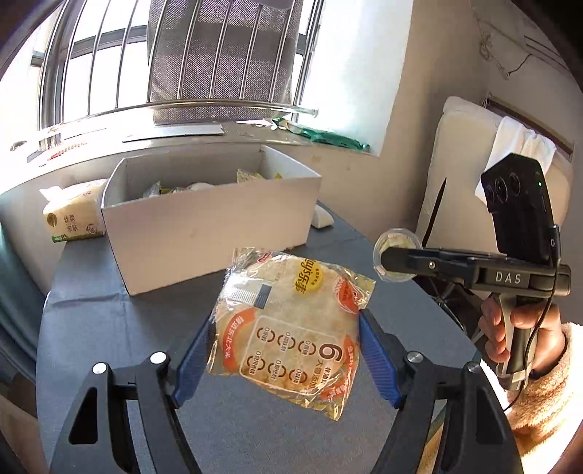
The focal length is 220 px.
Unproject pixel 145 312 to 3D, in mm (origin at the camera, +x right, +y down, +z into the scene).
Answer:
(-162, 68, 215)

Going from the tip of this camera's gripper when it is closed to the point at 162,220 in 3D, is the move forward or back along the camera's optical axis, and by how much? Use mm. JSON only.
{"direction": "forward", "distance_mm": 73}

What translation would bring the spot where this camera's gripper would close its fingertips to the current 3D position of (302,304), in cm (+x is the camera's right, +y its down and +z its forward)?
(0.8, -0.9, -2.2)

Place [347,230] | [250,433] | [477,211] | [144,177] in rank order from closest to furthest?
1. [250,433]
2. [144,177]
3. [347,230]
4. [477,211]

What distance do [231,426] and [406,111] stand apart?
921 millimetres

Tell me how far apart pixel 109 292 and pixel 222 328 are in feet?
0.751

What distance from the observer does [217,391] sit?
0.168 m

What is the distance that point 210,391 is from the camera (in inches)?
6.57

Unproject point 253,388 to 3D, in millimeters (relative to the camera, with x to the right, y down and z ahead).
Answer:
(-31, 125, 179)

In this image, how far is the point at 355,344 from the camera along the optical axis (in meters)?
0.103

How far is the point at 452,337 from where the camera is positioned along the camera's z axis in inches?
10.01

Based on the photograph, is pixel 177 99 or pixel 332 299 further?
pixel 177 99

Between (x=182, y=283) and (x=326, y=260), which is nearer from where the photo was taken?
(x=182, y=283)

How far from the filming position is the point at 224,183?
16.93 inches

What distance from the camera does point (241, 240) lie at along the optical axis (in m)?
0.287

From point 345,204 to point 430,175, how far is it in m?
0.356

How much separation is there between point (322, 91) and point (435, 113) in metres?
0.514

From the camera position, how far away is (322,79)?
0.808 m

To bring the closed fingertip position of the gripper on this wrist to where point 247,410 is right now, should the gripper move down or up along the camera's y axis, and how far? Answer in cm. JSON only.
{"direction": "down", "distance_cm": 10.4}

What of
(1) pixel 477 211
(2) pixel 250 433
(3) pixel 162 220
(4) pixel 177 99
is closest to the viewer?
(2) pixel 250 433

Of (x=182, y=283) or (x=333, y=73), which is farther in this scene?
(x=333, y=73)

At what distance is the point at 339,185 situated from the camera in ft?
2.207

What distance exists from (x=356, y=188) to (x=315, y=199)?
18.05 inches

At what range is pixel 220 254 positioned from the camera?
0.916ft

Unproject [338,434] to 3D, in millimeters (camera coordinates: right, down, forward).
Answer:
(46, 164, 150)

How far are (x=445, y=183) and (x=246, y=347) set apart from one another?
79.1cm

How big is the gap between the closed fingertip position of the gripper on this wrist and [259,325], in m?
0.033
